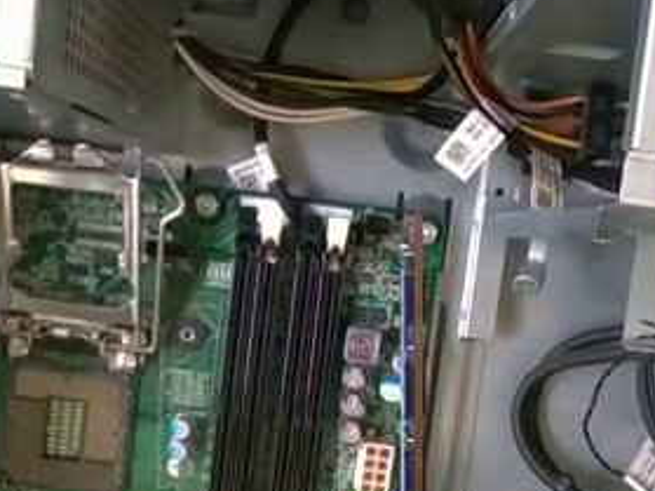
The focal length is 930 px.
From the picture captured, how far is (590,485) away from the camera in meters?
0.32

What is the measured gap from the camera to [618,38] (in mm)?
228

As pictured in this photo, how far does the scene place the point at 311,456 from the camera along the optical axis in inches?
11.95

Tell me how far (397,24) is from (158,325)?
128 mm

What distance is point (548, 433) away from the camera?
323 mm

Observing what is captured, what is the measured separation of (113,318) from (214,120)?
2.91 inches

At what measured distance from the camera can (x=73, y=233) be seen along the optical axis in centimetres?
30.9

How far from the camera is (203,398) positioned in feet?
1.01

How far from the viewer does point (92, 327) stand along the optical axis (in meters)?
0.30

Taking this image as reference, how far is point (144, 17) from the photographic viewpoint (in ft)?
0.83

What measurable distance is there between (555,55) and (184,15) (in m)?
0.12

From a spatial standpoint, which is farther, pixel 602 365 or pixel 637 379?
pixel 602 365

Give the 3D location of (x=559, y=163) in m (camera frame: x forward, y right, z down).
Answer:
(0.283, 0.071, -0.025)

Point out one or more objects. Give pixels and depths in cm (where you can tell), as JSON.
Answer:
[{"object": "open processor socket", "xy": [69, 327], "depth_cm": 30.3}, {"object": "ram", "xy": [412, 445]}]

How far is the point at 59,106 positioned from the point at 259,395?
139 mm

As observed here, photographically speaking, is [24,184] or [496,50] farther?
[24,184]

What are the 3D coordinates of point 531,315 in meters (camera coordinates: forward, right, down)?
(0.322, 0.071, 0.025)
